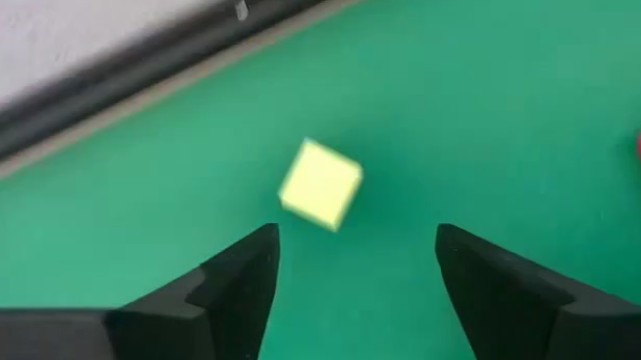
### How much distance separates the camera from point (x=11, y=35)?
The distance between the lens and point (x=11, y=35) is 178 millimetres.

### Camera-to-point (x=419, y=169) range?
Looking through the camera, point (x=419, y=169) is about 179 millimetres away.

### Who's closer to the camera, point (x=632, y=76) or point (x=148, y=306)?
Depth-wise, of point (x=632, y=76) and point (x=148, y=306), the nearer is point (x=148, y=306).

